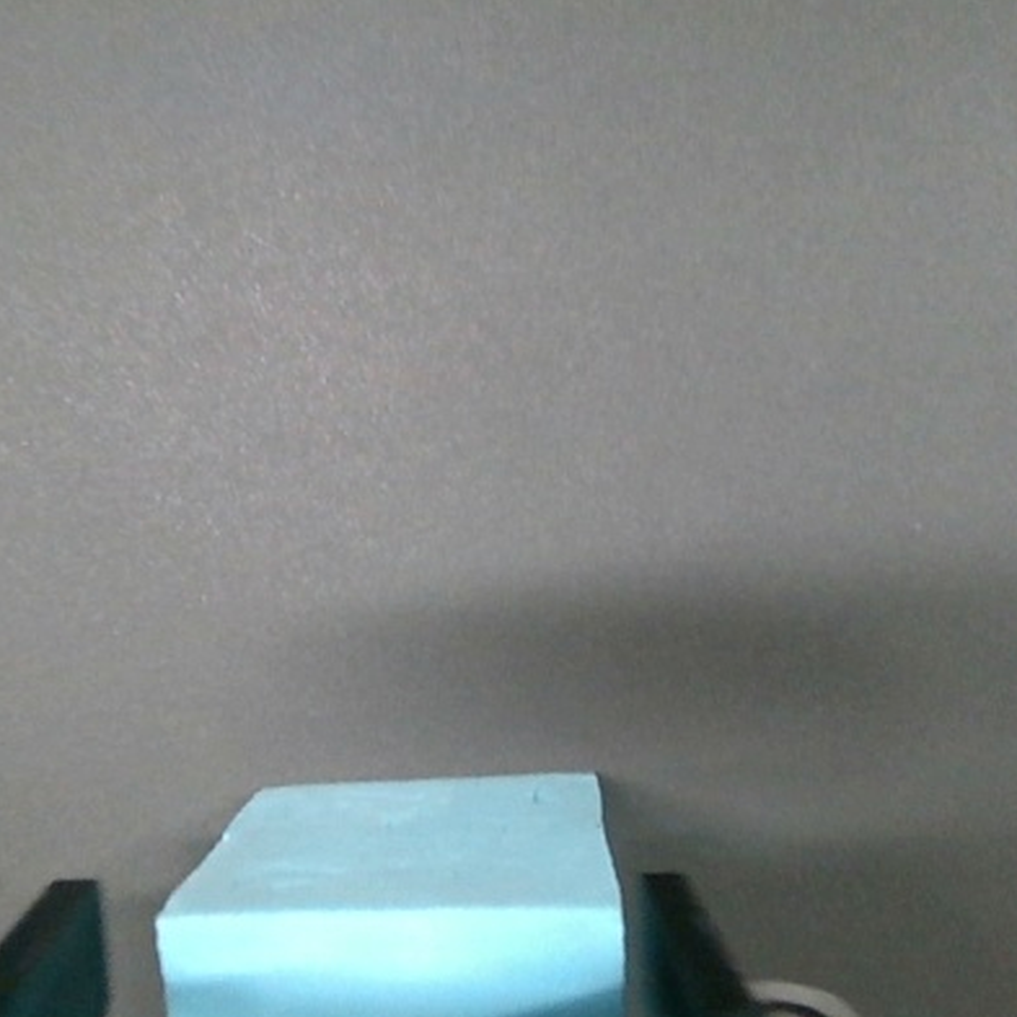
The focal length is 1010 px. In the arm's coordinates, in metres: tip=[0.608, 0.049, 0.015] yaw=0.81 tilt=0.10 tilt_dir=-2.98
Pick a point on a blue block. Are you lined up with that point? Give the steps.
Blue block: at (404, 971)
Going straight down, the gripper lands at: (374, 949)
Gap right in the image ≈ 0.010 m
Gap up in the image ≈ 0.015 m (measured parallel to the ground, though from here the point appears below the landing spot)
Image right, in the arm's axes = (cos(yaw), sin(yaw)) = (cos(0.81), sin(0.81)) = (0.689, 0.724)
Image up, in the arm's axes = (-sin(yaw), cos(yaw)) = (-0.724, 0.689)
Move = gap right × image right + gap up × image up = 0.010 × (0.689, 0.724) + 0.015 × (-0.724, 0.689) = (-0.004, 0.018) m
Goal = tip + move = (0.608, 0.049) + (-0.004, 0.018) = (0.604, 0.067) m
Length of the move = √((-0.004)² + 0.018²) = 0.018 m
Lined up (within 0.02 m)? 0.018 < 0.02, so yes
